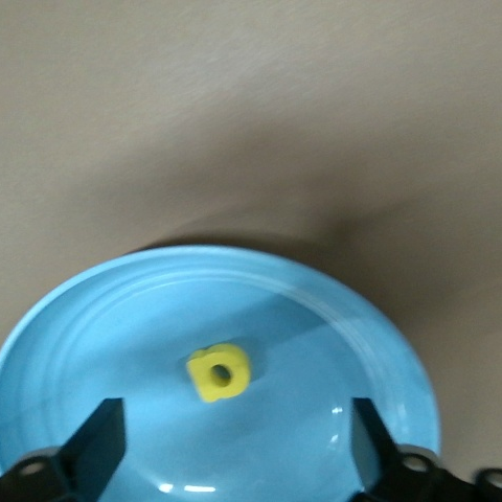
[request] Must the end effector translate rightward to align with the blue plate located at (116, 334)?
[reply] No
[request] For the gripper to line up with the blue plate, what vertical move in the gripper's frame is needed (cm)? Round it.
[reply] 3 up
